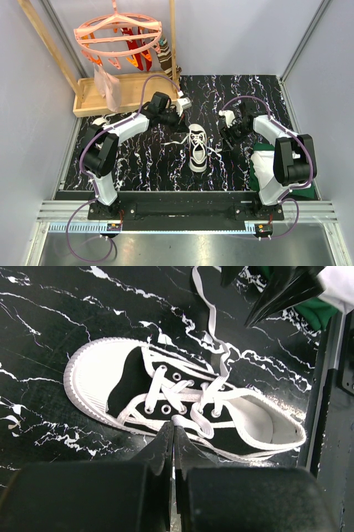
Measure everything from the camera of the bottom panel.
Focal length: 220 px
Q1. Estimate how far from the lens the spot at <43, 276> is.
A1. Depth: 22.7 centimetres.

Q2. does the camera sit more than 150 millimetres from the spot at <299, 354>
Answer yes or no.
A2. Yes.

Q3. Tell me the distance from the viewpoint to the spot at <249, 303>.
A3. The depth is 32.7 centimetres.

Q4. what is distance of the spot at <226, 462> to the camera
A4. The camera is 27.8 centimetres from the spot at <226, 462>.

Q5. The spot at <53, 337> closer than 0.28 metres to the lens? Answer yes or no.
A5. Yes.

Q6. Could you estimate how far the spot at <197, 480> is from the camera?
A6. 3.4 centimetres, roughly.

